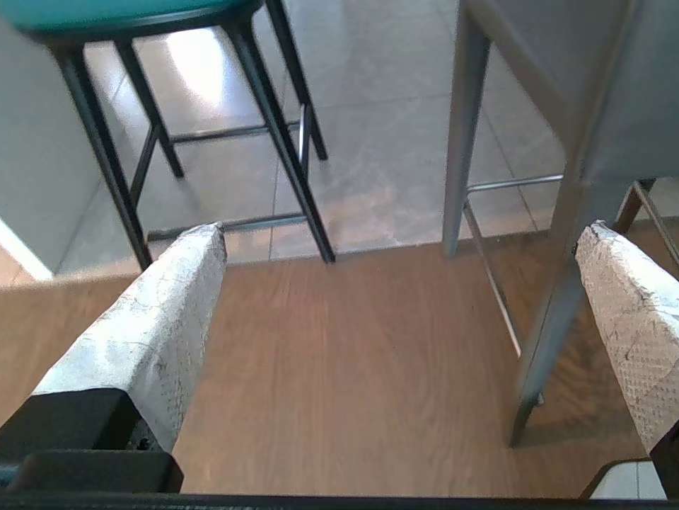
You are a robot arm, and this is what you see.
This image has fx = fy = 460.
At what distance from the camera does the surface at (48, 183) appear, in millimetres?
1094 millimeters
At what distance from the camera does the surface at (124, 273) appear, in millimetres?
1071 millimeters
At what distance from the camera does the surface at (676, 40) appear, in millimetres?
256 millimeters
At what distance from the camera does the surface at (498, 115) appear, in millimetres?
1313 millimeters
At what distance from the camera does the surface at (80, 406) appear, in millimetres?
73 millimeters
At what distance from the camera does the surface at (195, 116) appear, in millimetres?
1504 millimeters
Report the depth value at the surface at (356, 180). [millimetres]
1200 millimeters
